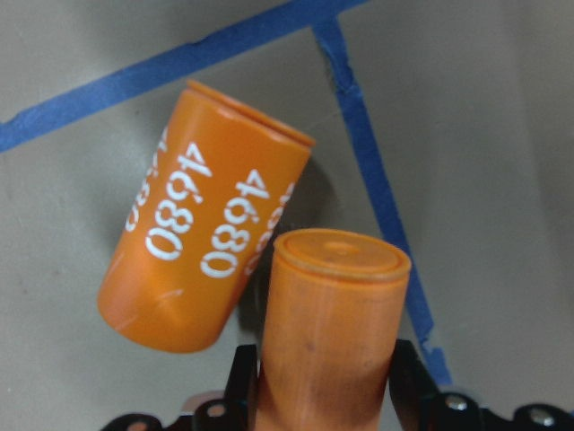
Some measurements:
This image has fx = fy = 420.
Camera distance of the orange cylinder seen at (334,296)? Roughly 124 millimeters.
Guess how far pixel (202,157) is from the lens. Roughly 120 millimeters.
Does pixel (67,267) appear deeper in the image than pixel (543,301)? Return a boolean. False
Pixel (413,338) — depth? Roughly 196 millimeters.
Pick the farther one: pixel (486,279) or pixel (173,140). Pixel (486,279).
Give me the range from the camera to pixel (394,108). Roughly 166 millimeters.
